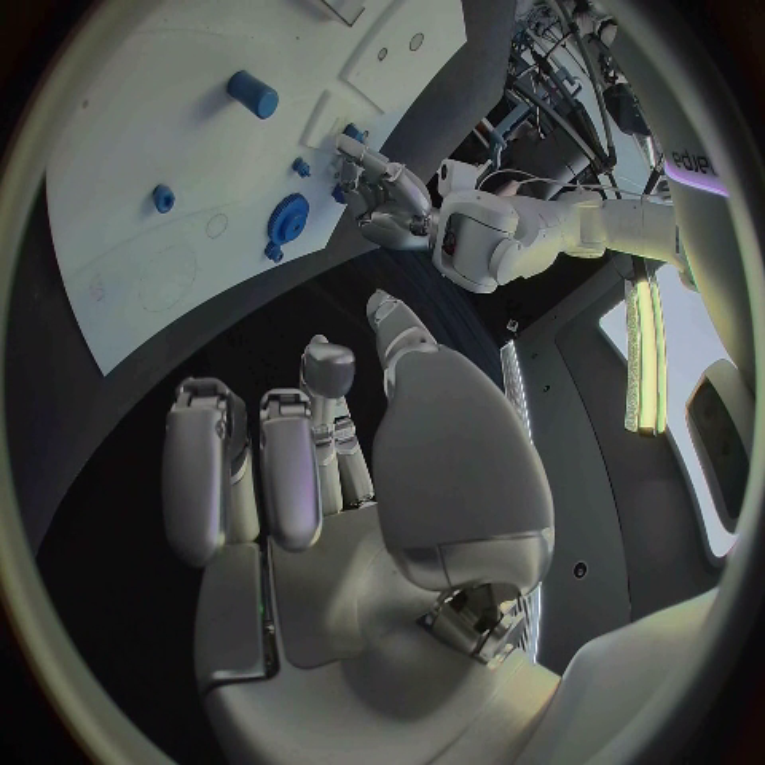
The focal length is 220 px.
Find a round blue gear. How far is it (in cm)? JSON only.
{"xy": [287, 219], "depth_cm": 21.7}
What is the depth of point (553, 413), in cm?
139.1
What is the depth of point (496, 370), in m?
2.30
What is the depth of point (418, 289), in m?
1.63
